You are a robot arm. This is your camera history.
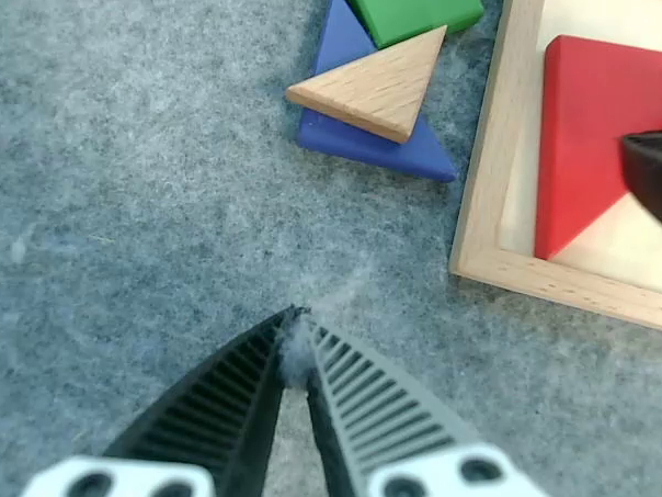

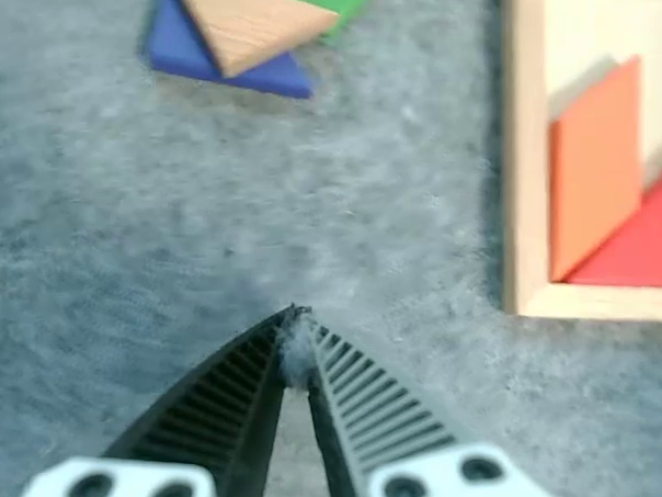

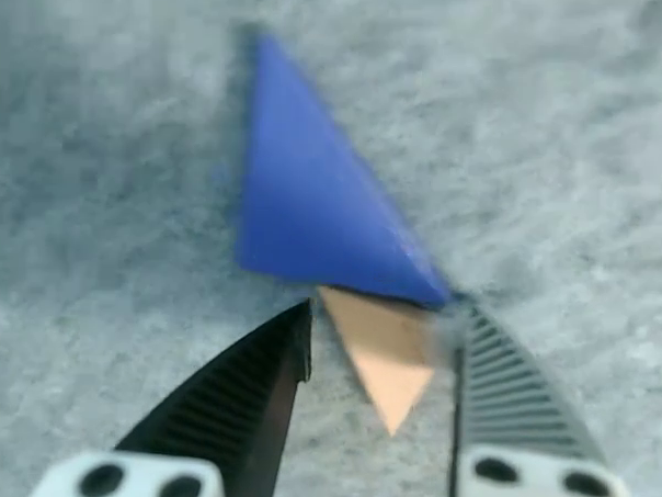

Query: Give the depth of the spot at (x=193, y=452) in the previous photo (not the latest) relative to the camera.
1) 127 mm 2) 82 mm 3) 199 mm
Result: 2
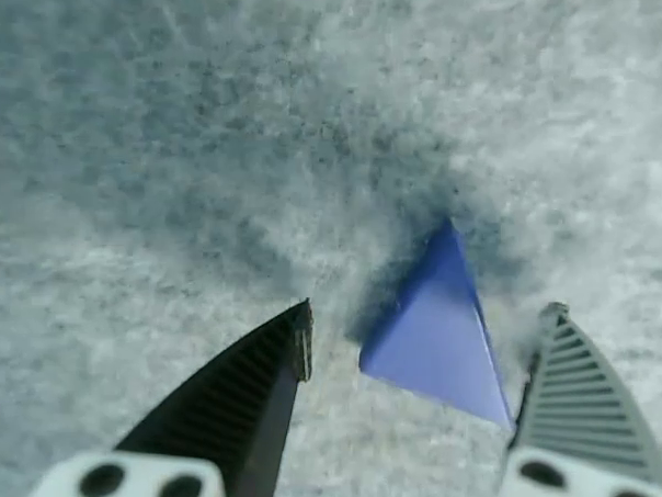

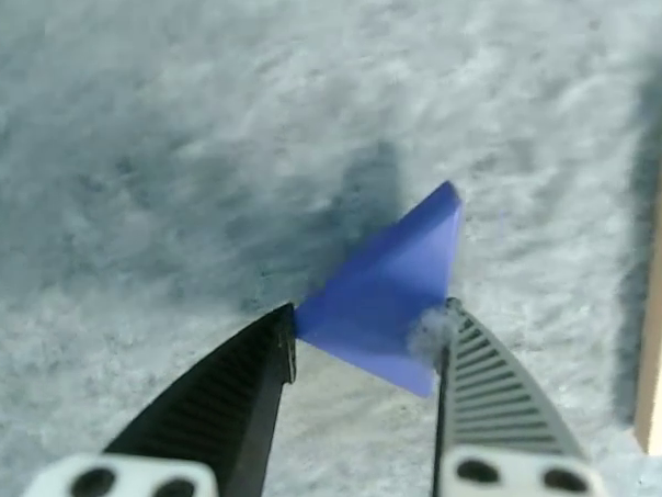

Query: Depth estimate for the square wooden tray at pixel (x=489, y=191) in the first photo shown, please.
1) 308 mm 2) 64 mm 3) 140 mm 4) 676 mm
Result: 3
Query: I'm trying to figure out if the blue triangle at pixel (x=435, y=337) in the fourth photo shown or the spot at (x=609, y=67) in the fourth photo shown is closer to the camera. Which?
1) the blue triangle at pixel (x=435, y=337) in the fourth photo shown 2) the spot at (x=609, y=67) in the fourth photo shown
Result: 2
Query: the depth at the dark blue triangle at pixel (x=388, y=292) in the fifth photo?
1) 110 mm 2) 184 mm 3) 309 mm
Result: 1
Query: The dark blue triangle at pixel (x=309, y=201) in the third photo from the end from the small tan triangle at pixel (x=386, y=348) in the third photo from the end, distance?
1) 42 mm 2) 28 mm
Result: 1
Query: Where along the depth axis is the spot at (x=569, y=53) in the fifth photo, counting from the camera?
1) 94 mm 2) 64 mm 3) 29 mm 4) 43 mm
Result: 1
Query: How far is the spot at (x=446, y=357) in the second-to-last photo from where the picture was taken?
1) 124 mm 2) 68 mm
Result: 1
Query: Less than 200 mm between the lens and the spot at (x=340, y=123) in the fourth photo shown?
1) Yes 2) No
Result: 1
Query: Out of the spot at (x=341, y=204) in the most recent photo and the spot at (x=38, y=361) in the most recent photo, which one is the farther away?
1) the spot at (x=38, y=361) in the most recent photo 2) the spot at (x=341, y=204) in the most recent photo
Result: 1
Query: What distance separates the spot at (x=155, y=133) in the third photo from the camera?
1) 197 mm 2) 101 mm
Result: 2
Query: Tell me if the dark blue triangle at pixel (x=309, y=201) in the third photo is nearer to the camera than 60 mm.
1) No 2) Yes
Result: 1
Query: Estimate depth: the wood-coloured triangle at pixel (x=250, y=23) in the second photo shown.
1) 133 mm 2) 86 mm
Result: 1
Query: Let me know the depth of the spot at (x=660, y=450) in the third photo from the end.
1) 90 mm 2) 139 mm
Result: 2
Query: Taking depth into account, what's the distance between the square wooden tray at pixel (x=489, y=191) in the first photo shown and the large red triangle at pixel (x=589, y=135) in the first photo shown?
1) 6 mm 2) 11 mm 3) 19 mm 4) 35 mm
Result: 4
